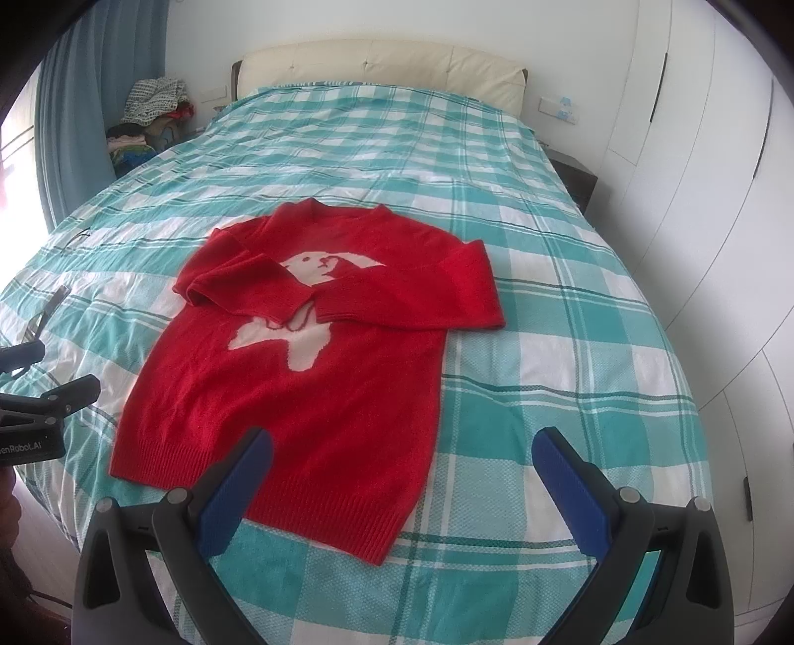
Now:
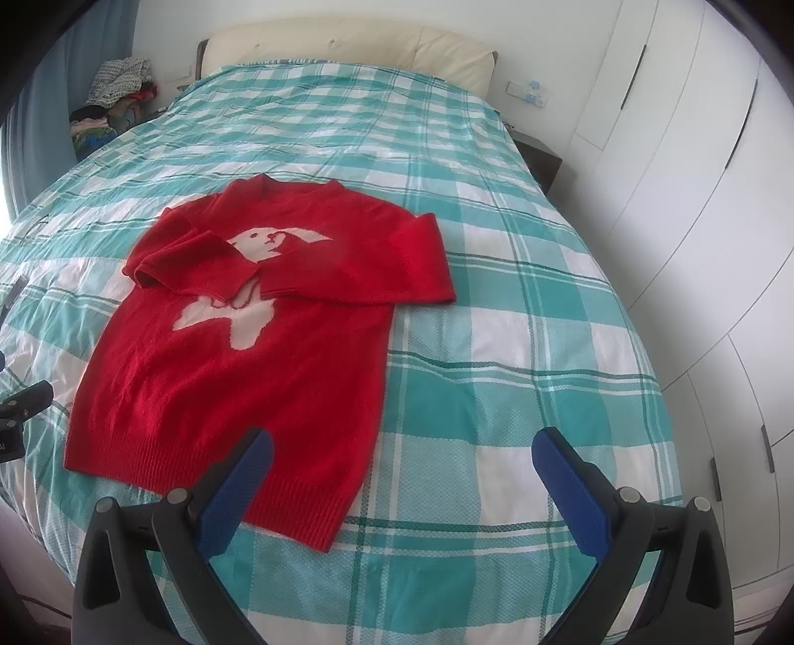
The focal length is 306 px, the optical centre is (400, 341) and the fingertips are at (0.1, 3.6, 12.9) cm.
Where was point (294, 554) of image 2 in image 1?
[346, 566]
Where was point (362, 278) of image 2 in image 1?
[415, 304]
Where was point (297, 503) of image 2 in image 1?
[353, 518]
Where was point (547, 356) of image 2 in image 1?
[591, 379]
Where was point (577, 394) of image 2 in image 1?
[619, 415]
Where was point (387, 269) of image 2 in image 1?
[439, 295]
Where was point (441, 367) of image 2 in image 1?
[491, 390]
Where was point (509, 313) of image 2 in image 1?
[555, 338]
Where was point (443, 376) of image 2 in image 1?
[494, 399]
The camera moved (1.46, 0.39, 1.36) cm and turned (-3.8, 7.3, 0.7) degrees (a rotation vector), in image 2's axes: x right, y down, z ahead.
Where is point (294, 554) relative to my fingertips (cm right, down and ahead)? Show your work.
Same point in image 1: (346, 566)
Lens distortion: too large to triangulate
Depth ≈ 17.2 cm
Right of the camera ≈ -7.7 cm
Down from the camera ≈ 15.4 cm
From the fingertips = (right, down, depth) - fingertips = (-7.7, 15.4, 17.2) - (0.1, 3.6, 12.9) = (-7.8, 11.8, 4.3) cm
Between the fingers? no
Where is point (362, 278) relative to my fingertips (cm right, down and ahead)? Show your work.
Same point in image 1: (415, 304)
Lens distortion: too large to triangulate
Depth ≈ 33.4 cm
Right of the camera ≈ -4.3 cm
Down from the camera ≈ -7.0 cm
From the fingertips = (right, down, depth) - fingertips = (-4.3, -7.0, 33.4) - (0.1, 3.6, 12.9) = (-4.4, -10.6, 20.5) cm
Between the fingers? no
